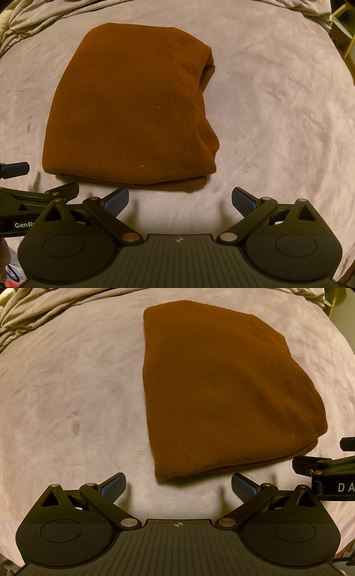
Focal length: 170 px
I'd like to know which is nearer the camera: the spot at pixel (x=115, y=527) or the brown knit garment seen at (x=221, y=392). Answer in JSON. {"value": "spot at pixel (x=115, y=527)"}
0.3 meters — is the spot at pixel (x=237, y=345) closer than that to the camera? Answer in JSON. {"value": true}
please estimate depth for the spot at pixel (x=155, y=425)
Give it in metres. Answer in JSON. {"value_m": 0.160}
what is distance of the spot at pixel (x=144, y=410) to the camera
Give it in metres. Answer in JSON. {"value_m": 0.213}
